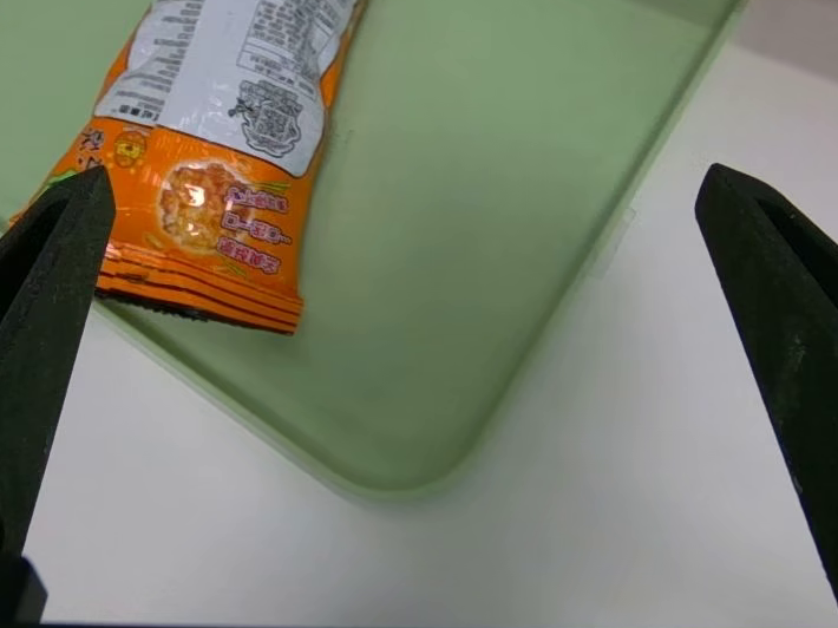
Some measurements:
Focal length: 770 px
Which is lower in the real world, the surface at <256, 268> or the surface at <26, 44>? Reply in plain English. The surface at <26, 44> is lower.
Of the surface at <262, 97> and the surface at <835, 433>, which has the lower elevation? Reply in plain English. The surface at <262, 97> is lower.
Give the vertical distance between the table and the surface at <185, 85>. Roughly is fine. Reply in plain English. Its height is 2 inches.
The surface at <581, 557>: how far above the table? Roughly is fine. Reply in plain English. Its height is 0 inches.
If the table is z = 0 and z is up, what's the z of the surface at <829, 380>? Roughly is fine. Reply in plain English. It's 7 inches up.
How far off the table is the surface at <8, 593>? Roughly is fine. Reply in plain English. It's 8 inches up.
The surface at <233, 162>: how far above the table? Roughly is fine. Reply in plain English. It's 2 inches up.
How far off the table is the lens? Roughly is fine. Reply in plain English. It's 11 inches up.
